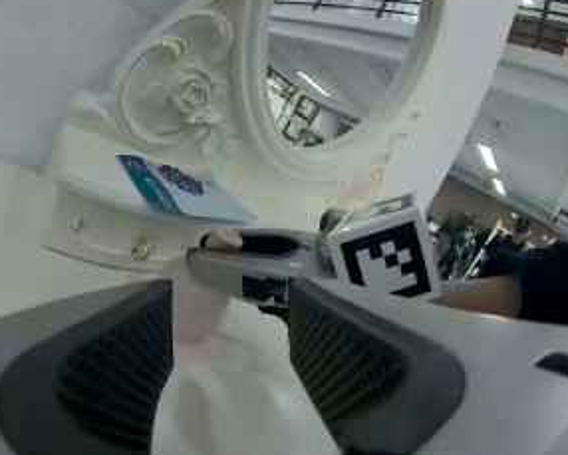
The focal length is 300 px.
z offset the point at (159, 161) from the point at (151, 84) (cm): 5
the point at (2, 84) distance from viewpoint (cm): 23
the point at (225, 98) observed depth (cm): 37
the point at (439, 128) vs the point at (145, 237) closest: point at (145, 237)
the point at (416, 14) depth from viewpoint (cm): 57
